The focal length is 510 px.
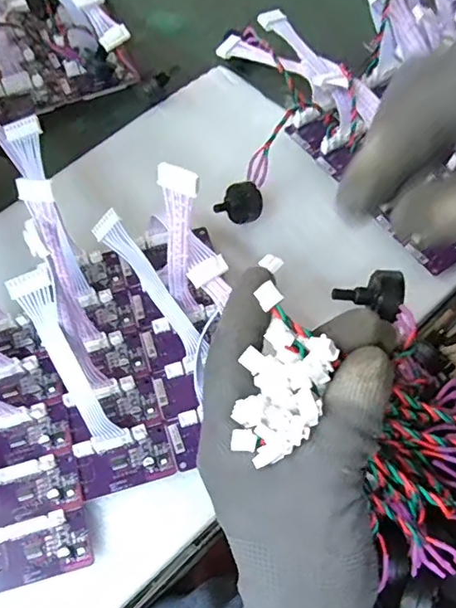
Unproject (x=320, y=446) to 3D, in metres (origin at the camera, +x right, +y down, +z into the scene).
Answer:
(0.034, 0.053, 0.184)

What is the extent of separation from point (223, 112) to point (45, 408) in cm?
27.4

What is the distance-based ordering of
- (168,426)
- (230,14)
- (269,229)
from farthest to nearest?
(230,14) > (269,229) > (168,426)

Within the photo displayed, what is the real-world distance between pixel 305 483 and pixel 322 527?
0.054ft

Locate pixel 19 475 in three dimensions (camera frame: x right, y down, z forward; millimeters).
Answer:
(-122, 101, 285)

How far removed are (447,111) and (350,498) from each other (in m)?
0.133

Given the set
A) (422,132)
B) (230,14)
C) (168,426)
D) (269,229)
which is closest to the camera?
(422,132)

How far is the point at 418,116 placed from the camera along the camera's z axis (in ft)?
0.595

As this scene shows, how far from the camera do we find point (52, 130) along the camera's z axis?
440 mm

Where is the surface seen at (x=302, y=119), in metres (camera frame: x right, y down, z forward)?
(0.055, -0.136, 0.414)

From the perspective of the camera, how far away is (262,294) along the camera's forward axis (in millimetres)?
208

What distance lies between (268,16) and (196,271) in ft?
0.772

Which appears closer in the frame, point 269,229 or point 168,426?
point 168,426

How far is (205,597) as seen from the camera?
0.848 ft

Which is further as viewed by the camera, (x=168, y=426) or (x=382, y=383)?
(x=168, y=426)

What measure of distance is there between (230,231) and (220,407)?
192 millimetres

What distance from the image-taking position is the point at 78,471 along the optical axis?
288 mm

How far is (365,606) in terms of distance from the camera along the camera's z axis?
190 millimetres

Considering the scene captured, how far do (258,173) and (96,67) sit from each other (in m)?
0.171

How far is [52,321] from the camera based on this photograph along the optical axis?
26.7 cm

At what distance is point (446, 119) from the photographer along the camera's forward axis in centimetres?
17.8

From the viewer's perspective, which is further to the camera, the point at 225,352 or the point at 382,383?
the point at 225,352

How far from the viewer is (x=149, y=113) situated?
437 millimetres
